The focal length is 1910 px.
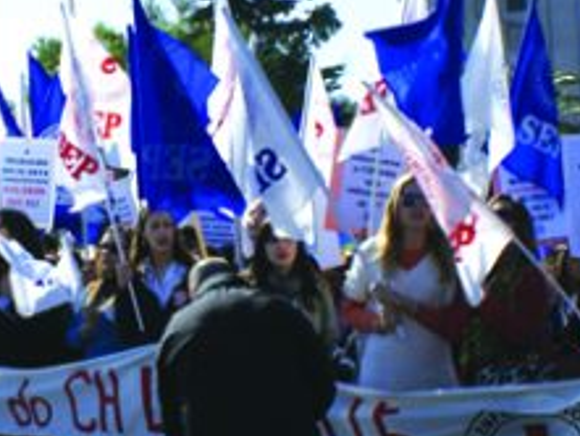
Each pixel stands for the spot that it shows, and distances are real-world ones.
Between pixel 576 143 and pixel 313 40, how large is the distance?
1845 inches

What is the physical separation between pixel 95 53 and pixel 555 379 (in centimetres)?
551

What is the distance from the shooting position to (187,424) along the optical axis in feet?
23.7

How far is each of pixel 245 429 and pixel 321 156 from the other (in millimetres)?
6425

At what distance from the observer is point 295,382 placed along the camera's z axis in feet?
23.4

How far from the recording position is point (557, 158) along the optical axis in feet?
41.2

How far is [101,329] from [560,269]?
3.21 metres

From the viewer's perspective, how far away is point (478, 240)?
8172 mm

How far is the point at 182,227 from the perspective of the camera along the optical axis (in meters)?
10.6

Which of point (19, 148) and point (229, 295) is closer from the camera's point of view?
point (229, 295)

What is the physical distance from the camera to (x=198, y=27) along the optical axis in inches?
2412

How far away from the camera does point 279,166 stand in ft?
32.1

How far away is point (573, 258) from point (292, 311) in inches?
211

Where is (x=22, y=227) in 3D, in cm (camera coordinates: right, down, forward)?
(-154, 5, 1098)

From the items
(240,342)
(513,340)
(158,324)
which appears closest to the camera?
(240,342)

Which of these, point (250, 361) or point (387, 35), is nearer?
point (250, 361)

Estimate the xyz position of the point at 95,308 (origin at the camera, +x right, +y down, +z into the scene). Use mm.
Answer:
(-1063, 495, 10435)

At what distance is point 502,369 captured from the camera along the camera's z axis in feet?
28.0

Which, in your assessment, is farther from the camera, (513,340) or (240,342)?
(513,340)

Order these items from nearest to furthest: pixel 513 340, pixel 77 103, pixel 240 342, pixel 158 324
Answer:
pixel 240 342
pixel 513 340
pixel 158 324
pixel 77 103

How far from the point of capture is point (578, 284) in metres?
11.9

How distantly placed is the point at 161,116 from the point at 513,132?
10.2 feet

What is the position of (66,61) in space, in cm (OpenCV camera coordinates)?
(-140, -98, 1203)
